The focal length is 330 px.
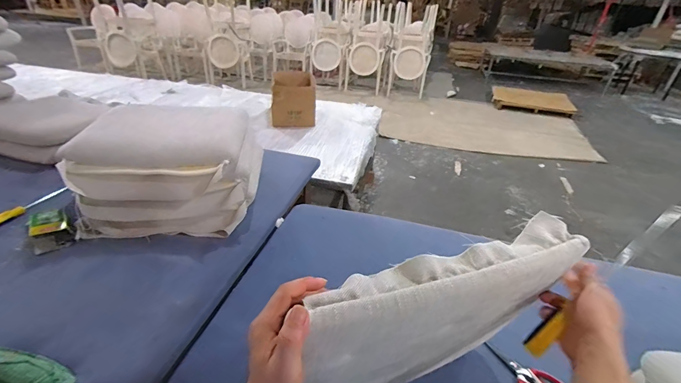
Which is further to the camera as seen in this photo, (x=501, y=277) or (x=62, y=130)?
(x=62, y=130)

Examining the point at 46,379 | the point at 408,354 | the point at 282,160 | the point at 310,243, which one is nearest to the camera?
the point at 408,354

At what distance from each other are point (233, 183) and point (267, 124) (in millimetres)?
1247

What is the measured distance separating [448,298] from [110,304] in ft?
2.38

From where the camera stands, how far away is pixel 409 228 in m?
1.09

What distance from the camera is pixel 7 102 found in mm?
1440

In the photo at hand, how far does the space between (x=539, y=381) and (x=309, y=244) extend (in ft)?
2.21

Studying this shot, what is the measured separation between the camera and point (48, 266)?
81.9 cm

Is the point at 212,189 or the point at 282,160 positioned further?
the point at 282,160

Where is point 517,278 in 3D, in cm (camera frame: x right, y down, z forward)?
(22.1, 10.8, 41.2)

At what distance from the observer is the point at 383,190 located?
2.73 m

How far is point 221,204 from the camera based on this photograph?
0.93 m

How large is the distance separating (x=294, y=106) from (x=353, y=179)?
757 millimetres

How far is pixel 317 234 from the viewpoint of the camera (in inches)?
43.06

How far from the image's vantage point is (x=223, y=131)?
3.279ft

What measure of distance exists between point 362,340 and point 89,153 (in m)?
0.88

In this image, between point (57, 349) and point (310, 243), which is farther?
point (310, 243)

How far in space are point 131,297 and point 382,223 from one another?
725mm

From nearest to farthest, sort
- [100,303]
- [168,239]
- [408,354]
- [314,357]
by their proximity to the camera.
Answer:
[314,357] < [408,354] < [100,303] < [168,239]

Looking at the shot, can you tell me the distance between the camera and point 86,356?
620mm

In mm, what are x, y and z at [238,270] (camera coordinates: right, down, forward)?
(-267, 208, 869)

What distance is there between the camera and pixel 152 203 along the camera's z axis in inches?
35.97

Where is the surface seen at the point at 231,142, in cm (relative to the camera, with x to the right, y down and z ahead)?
(-31.9, -14.3, 97.0)
